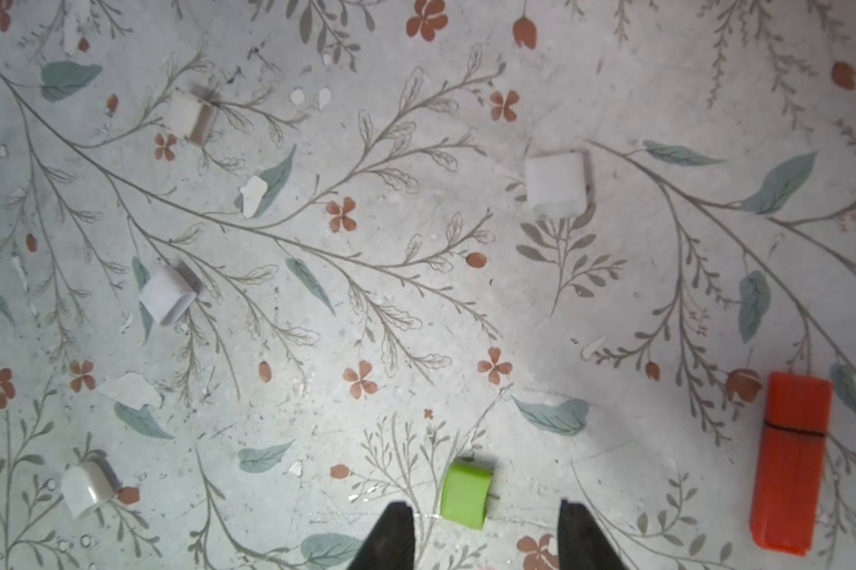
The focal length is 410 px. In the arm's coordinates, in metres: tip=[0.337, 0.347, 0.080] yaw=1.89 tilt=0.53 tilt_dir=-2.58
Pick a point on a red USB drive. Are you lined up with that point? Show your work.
Red USB drive: pixel (791, 454)
Going straight down, the gripper lands at: (510, 446)
Gap right in the image ≈ 0.094 m
Gap up in the image ≈ 0.005 m
Image right, in the arm's axes = (cos(yaw), sin(yaw)) = (cos(1.89), sin(1.89)) = (-0.314, 0.949)
Image up, in the arm's axes = (-sin(yaw), cos(yaw)) = (-0.949, -0.314)
Move = gap right × image right + gap up × image up = 0.094 × (-0.314, 0.949) + 0.005 × (-0.949, -0.314) = (-0.034, 0.088) m
Goal = tip + move = (0.337, 0.347) + (-0.034, 0.088) = (0.303, 0.435) m
Length of the move = √((-0.034)² + 0.088²) = 0.094 m
Lined up (within 0.02 m)? 0.094 ≥ 0.02, so no
